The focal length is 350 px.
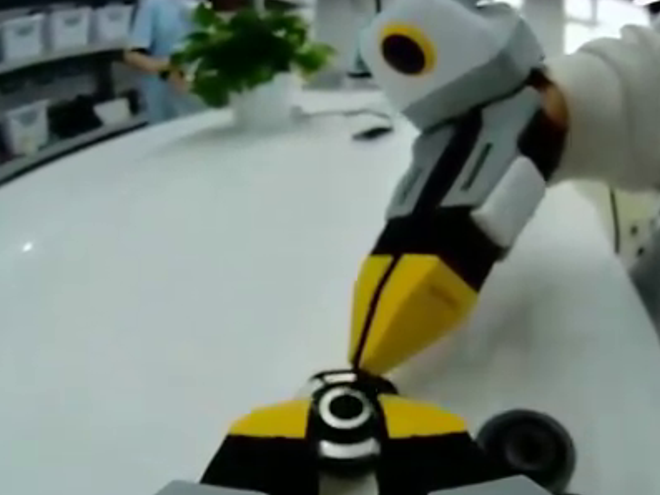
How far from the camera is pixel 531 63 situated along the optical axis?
0.408 feet

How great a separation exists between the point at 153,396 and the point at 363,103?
1105 mm

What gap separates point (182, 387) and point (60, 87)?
2.743m

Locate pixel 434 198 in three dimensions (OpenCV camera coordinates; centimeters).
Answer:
(4.3, -2.0, 14.0)

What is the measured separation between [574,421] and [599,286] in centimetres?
12.7

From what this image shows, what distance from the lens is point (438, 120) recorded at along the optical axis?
17.0 cm

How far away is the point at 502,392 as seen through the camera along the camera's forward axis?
14.0 cm

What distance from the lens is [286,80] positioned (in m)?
0.722

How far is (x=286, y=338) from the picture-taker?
0.185m

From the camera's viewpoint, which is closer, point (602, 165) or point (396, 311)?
point (396, 311)

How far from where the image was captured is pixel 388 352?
12.0 cm

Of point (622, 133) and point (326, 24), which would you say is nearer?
point (622, 133)

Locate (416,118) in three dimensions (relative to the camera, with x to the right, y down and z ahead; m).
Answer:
(0.046, -0.068, 0.176)

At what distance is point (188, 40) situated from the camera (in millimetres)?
634

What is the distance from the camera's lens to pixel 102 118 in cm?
194.4

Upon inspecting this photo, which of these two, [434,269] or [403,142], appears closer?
[434,269]

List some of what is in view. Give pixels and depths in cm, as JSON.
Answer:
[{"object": "metal wheel", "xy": [344, 409], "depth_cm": 12.5}]

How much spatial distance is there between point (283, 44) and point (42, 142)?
1.902 m
